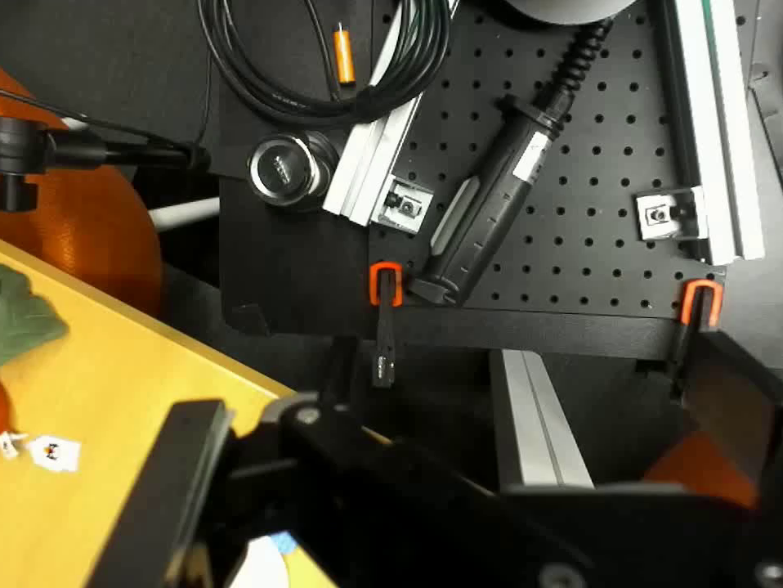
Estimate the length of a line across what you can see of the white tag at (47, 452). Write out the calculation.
Real size ~ 5.3 cm
Edges: (29, 450), (78, 457)
Apparent size = sqrt((78 - 29)**2 + (457 - 450)**2) = 49 px
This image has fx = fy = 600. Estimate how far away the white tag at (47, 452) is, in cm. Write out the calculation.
Depth = focal length * real size / apparent size = 600 * 5.3 / 49 = 64.9 cm
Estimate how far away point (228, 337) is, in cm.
149.7
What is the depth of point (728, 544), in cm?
7.8
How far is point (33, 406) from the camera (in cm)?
60.5
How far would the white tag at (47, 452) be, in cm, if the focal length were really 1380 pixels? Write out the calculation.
Depth = focal length * real size / apparent size = 1380 * 5.3 / 49 = 149.3 cm
